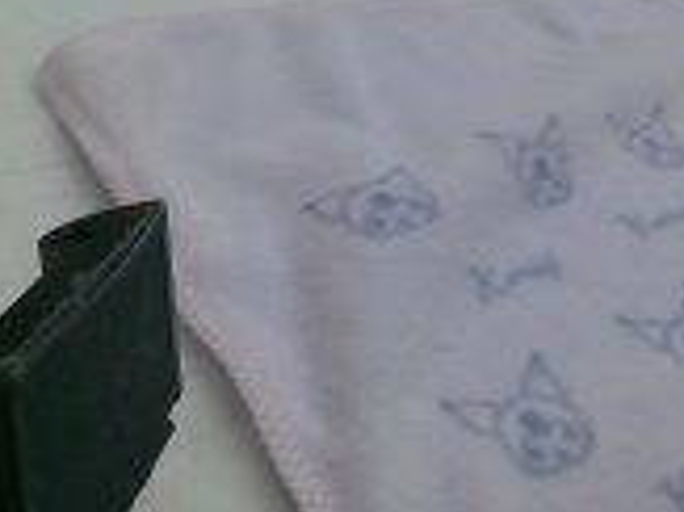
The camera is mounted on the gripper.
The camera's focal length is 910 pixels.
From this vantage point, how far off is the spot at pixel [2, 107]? 22.2 cm
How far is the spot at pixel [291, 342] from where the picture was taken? 18.3 cm
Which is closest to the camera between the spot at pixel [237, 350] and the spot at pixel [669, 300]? the spot at pixel [237, 350]
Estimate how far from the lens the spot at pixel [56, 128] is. 21.9 cm
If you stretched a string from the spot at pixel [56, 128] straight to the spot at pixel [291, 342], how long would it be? 8.3 cm
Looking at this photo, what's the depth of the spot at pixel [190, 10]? 27.4 cm
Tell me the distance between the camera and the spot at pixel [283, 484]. 15.9 cm
